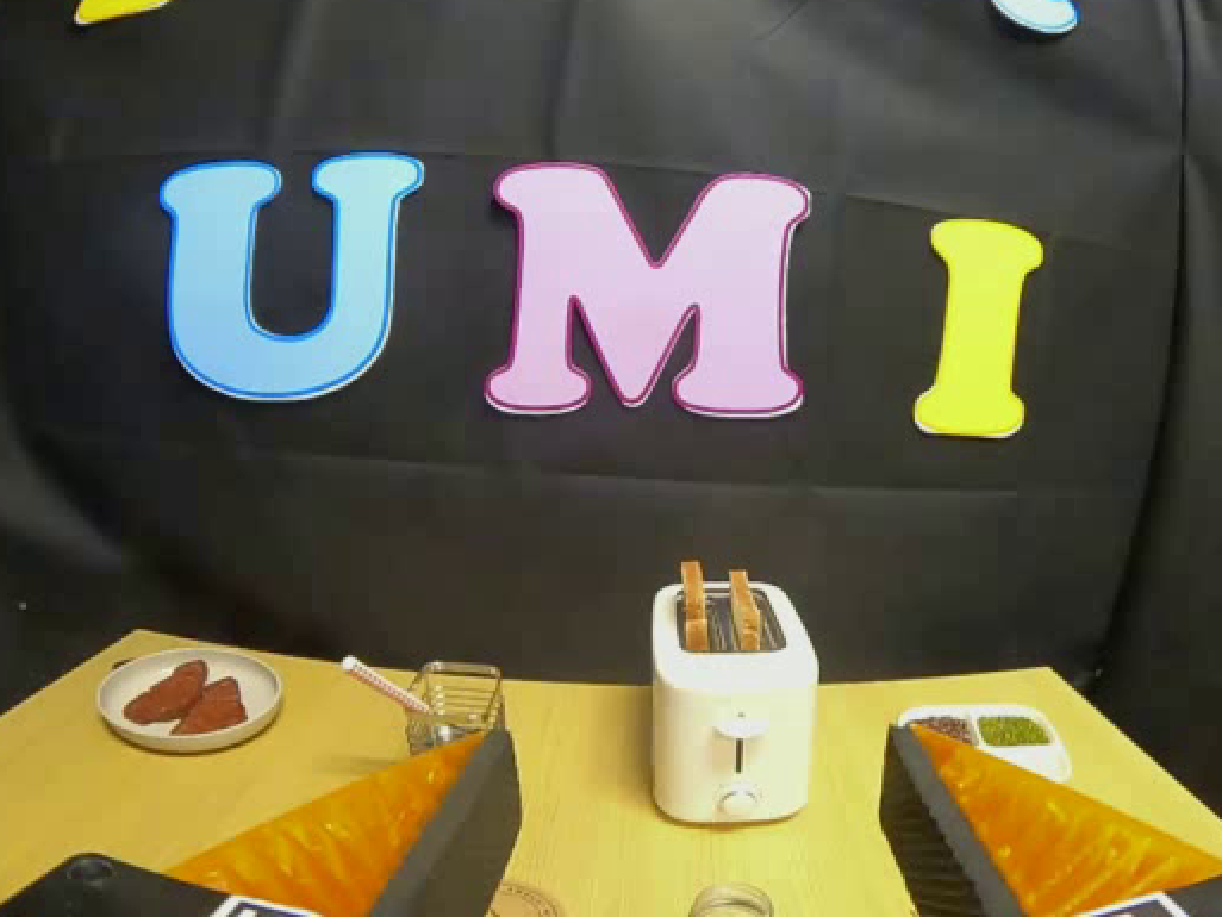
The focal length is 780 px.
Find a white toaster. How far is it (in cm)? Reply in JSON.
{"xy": [730, 696], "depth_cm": 52.3}
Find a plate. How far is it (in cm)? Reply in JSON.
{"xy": [136, 672], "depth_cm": 62.8}
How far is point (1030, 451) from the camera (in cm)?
92.3
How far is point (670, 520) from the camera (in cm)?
86.7
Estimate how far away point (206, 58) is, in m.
0.72
